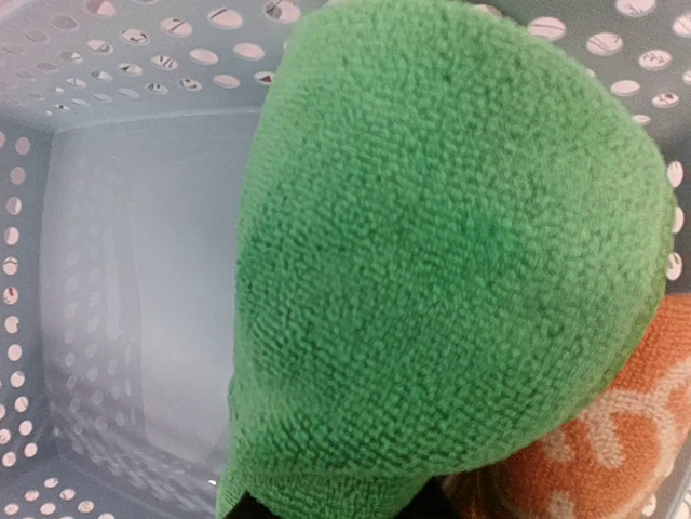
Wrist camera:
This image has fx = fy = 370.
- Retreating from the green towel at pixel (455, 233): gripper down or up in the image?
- Down
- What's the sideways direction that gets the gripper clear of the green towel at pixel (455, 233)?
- Left
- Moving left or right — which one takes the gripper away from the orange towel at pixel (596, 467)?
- Left
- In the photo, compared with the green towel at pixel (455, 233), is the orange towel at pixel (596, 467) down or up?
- Down
